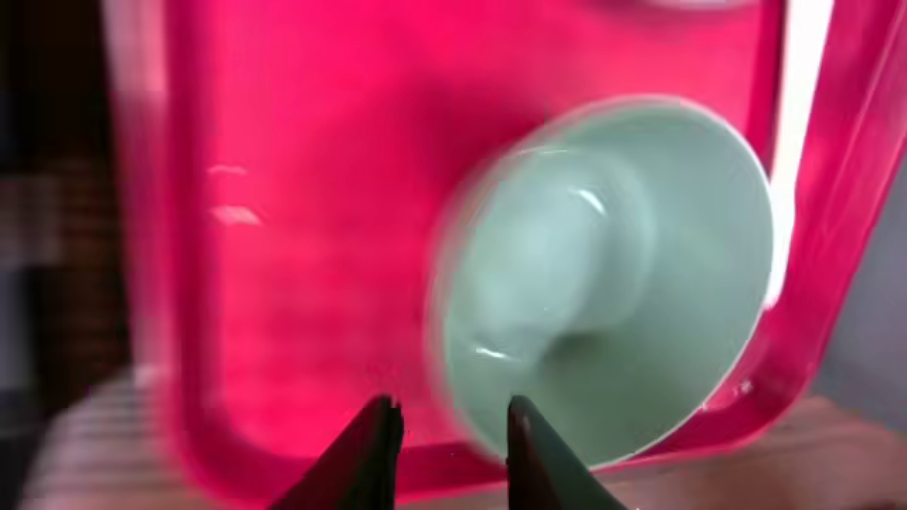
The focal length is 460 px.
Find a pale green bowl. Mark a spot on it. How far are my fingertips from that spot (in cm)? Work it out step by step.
Where the fingertips would meet: at (450, 419), depth ≈ 9.5 cm
Pale green bowl: at (608, 276), depth ≈ 18.4 cm
Ahead = object depth - fingertip depth = 18.4 - 9.5 = 8.9 cm
Right of the fingertips ≈ 6.3 cm
Down from the fingertips ≈ -2.5 cm
Straight-line distance = √(ahead² + right² + down²) = √(8.9² + 6.3² + (-2.5)²) = 11.2 cm
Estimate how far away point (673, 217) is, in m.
0.17
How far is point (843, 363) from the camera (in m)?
0.24
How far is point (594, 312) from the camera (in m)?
0.19
